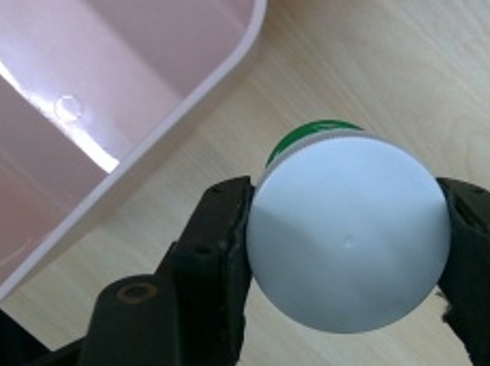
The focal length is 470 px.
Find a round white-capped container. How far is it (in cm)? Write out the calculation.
Location: (347, 232)
Endpoints: (302, 324), (392, 144)
Size in the image = √((392 - 302)² + (324 - 144)²) = 201 px
Real size ≈ 3.6 cm
Depth = focal length · real size / size in the image = 470 · 3.6 / 201 = 8.4 cm
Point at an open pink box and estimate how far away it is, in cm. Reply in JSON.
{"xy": [52, 99], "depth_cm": 23.8}
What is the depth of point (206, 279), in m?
0.07
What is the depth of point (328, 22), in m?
0.24
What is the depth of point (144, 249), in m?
0.26
